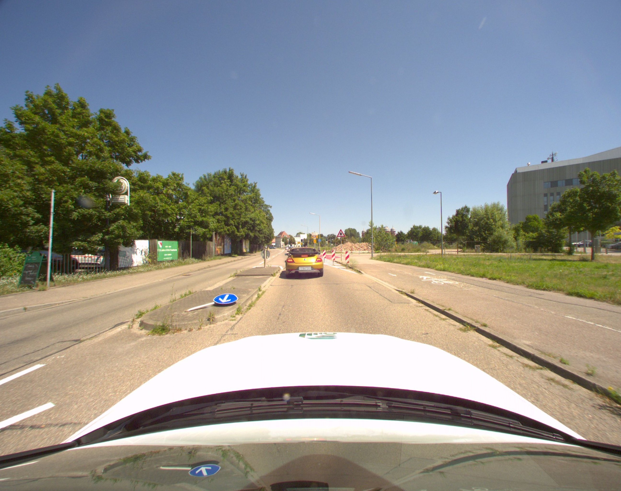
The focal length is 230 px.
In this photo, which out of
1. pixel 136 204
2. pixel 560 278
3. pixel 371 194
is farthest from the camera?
pixel 371 194

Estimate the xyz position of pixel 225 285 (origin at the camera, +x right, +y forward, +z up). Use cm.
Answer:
(-352, 913, -162)

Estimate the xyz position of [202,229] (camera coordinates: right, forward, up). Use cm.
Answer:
(-1025, 2126, 132)

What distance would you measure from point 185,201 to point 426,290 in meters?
21.2

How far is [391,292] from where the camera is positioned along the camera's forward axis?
23.6ft

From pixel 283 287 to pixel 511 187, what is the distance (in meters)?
101

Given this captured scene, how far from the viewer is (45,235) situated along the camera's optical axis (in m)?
10.1

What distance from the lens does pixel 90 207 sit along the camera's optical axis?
11149 millimetres

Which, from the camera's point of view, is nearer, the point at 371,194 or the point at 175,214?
the point at 175,214

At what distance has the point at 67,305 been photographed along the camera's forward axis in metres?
6.79

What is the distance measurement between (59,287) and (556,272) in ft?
64.8

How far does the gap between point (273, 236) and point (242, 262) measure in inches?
1723

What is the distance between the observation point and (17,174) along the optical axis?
35.1ft

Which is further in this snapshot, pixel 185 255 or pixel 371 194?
pixel 371 194

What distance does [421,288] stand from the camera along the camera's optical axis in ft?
24.4

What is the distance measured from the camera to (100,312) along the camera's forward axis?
5836mm

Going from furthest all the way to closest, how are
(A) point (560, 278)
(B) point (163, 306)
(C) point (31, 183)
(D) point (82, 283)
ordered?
(C) point (31, 183) → (D) point (82, 283) → (A) point (560, 278) → (B) point (163, 306)

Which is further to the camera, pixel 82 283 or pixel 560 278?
pixel 82 283

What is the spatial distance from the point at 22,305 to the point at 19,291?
202 centimetres

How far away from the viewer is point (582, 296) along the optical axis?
19.1ft

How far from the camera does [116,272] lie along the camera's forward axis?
13.4m

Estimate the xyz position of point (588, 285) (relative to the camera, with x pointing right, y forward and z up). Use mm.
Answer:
(7543, 6401, -1129)

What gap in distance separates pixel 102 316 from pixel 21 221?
9.23m
